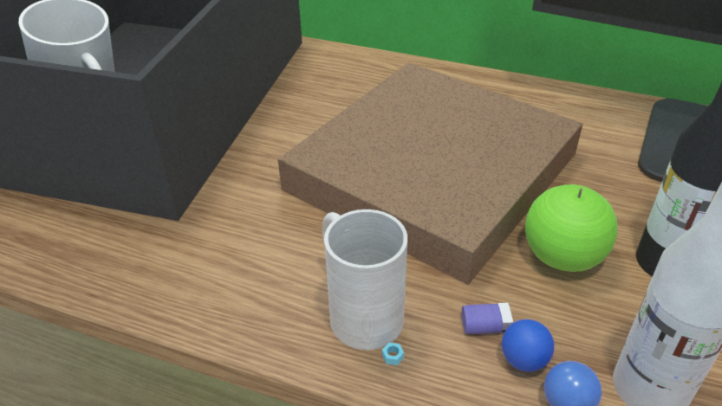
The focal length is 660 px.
* **the spot at (398, 35) or the plug at (486, 318) in front:** the plug at (486, 318)
* **sensor-to-mug at (366, 287) distance:** 515 mm
* **depth reading for the ball at (572, 389):** 493 mm
